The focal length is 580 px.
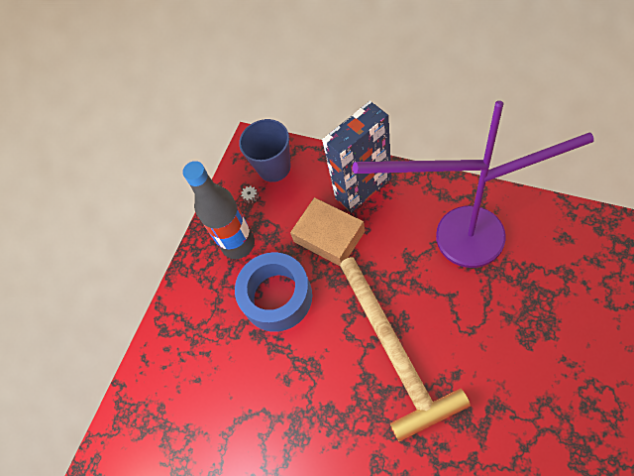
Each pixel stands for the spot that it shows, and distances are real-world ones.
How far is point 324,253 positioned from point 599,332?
0.41 metres

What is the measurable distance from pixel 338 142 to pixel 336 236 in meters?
0.16

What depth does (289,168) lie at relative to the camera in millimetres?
1027

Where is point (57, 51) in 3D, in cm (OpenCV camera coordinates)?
(-117.7, -84.9, 259.8)

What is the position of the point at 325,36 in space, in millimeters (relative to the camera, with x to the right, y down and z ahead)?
(35, -833, 2402)

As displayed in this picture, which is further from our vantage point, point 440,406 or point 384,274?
point 384,274

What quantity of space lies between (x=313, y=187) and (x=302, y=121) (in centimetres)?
127.0

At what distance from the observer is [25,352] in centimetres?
196.8

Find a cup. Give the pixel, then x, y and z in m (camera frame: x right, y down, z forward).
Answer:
(266, 146), at (-0.089, -0.163, 1.032)

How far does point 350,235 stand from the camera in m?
0.92

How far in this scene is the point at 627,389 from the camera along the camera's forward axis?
0.80 m

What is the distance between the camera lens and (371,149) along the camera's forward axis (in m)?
0.88

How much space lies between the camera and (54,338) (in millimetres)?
1975

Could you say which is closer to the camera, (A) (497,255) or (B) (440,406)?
(B) (440,406)

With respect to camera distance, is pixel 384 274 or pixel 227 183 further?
pixel 227 183

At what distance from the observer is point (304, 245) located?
37.54 inches

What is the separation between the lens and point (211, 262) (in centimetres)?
97.7

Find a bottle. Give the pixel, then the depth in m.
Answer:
(219, 212), 0.842 m

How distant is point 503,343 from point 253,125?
529 mm

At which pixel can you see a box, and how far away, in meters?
(328,231), 0.929 meters
